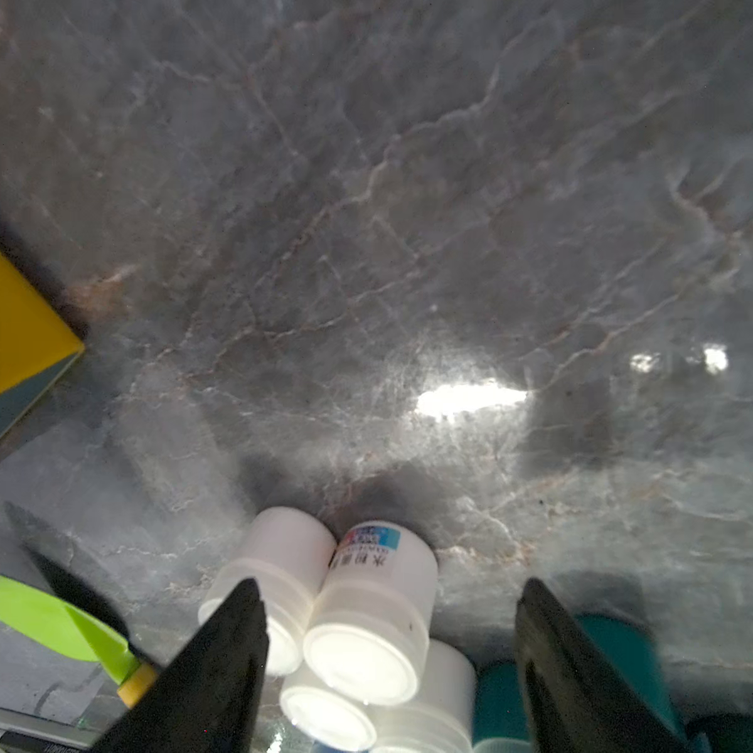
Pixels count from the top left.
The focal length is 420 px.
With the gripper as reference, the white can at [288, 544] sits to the left.
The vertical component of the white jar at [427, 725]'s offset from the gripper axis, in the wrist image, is seven centimetres down.
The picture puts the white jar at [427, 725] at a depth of thirteen centimetres.
